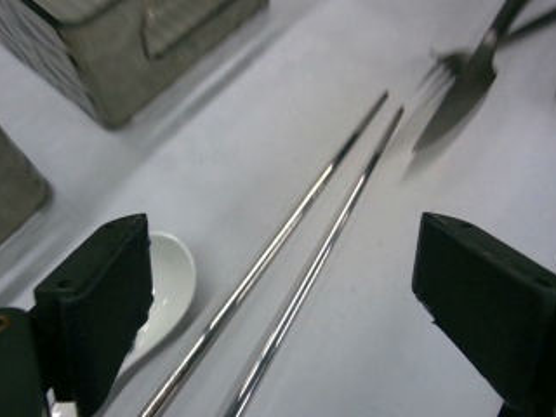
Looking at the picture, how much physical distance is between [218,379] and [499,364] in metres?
0.130

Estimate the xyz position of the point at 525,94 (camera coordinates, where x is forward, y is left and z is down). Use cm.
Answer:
(26.9, -17.0, -7.8)

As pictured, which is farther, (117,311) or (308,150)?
(308,150)

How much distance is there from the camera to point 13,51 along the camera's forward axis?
0.706ft

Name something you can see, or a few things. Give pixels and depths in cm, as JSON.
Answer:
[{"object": "spoon", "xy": [169, 287], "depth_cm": 18.0}, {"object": "chopsticks", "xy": [282, 240], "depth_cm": 20.2}]

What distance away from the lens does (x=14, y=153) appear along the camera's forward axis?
0.498ft

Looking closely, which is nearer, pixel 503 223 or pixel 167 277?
pixel 167 277

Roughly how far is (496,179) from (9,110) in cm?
29.2

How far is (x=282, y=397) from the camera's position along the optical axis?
6.85 inches

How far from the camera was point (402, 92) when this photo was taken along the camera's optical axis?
0.831ft

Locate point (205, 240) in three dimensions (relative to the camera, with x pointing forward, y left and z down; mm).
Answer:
(196, 38, 17)

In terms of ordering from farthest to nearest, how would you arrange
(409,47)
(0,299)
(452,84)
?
(409,47) → (452,84) → (0,299)

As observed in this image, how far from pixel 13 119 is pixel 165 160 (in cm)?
9.2

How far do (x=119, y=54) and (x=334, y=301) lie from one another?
6.27 inches

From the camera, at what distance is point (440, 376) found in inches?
7.41

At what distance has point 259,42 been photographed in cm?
25.2

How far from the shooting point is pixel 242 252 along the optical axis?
0.197 meters

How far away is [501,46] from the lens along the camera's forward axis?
0.931 feet
